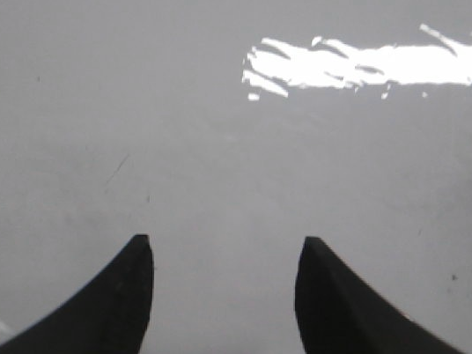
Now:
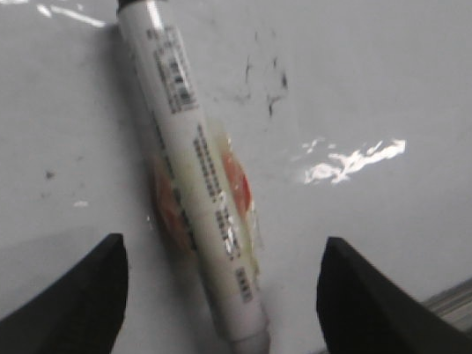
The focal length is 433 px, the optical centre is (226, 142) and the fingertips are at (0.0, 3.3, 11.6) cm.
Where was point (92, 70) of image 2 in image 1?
out of view
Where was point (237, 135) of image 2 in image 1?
out of view
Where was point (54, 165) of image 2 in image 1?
[457, 271]
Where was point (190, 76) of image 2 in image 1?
out of view
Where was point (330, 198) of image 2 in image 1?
out of view
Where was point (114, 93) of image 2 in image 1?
out of view
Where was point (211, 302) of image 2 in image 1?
out of view
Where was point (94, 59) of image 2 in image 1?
out of view
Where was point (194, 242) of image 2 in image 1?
out of view
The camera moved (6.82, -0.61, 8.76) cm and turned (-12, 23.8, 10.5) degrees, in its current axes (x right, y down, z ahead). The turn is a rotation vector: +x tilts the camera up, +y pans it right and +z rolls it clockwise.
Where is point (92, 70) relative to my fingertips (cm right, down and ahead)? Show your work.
In image 1: out of view, so can't triangulate
Estimated depth ~ 13.5 cm
Right of the camera = (x - centre x) * depth / focal length = (92 - 226) * 13.5 / 433 = -4.2 cm
Down from the camera = (y - centre y) * depth / focal length = (70 - 142) * 13.5 / 433 = -2.2 cm
Offset = (right, down, depth) - fingertips = (-4.2, -2.2, 13.5) - (0.0, 3.3, 11.6) = (-4.2, -5.5, 1.9) cm
Between the fingers? no
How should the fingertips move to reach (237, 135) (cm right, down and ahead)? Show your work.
In image 1: out of view, so can't triangulate
Estimated depth ~ 15.4 cm
Right of the camera = (x - centre x) * depth / focal length = (237 - 226) * 15.4 / 433 = 0.4 cm
Down from the camera = (y - centre y) * depth / focal length = (135 - 142) * 15.4 / 433 = -0.2 cm
Offset = (right, down, depth) - fingertips = (0.4, -0.2, 15.4) - (0.0, 3.3, 11.6) = (0.4, -3.5, 3.8) cm
Between the fingers? no
